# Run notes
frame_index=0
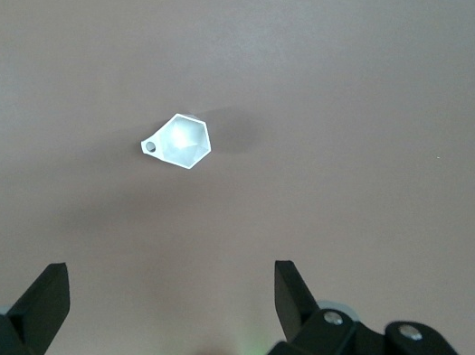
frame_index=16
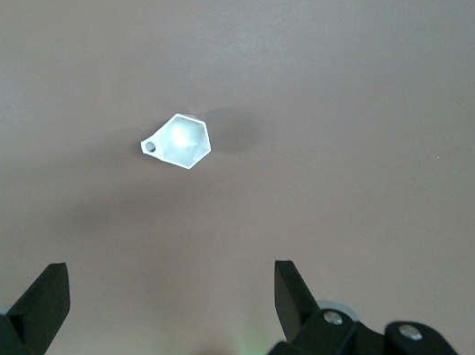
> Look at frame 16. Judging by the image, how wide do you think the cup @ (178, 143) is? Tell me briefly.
The physical width of the cup @ (178, 143) comes out to 10.2 cm.
